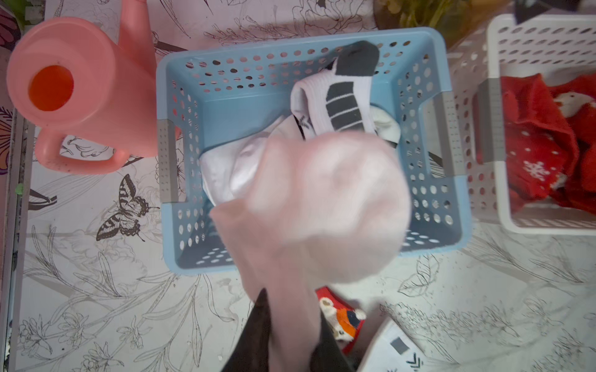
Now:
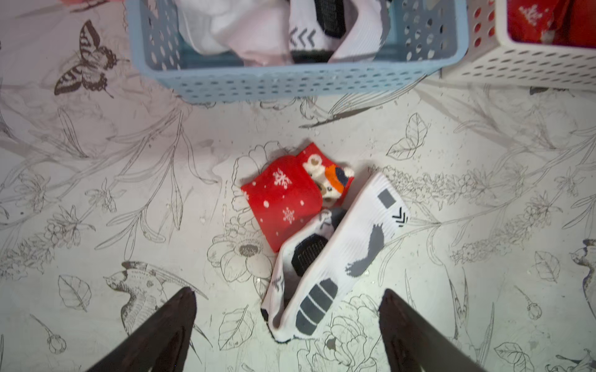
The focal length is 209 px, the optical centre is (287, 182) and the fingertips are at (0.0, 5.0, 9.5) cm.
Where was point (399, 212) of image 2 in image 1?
[413, 357]
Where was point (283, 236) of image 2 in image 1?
out of view
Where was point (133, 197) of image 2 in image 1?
[158, 334]
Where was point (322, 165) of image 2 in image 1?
[334, 307]
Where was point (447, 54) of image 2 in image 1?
[452, 241]
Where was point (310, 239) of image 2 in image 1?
out of view
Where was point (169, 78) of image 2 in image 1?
[193, 274]
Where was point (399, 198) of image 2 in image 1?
[412, 344]
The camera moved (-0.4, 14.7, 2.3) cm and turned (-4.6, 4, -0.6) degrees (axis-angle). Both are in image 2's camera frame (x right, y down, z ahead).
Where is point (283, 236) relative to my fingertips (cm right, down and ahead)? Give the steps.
In image 1: out of view, so can't triangulate
Depth ≈ 23.5 cm
Right of the camera ≈ -0.5 cm
Down from the camera ≈ 5.7 cm
From the fingertips = (right, down, depth) − fingertips = (-0.5, 5.7, 23.5) − (0.0, 5.0, 9.5) = (-0.5, 0.7, 14.0) cm
Between the fingers? no
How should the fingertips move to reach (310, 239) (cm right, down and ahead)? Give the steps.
In image 1: out of view, so can't triangulate
Depth ≈ 22.7 cm
Right of the camera ≈ 2.4 cm
Down from the camera ≈ 5.8 cm
From the fingertips = (right, down, depth) − fingertips = (2.4, 5.8, 22.7) − (0.0, 5.0, 9.5) = (2.4, 0.8, 13.2) cm
Between the fingers? no
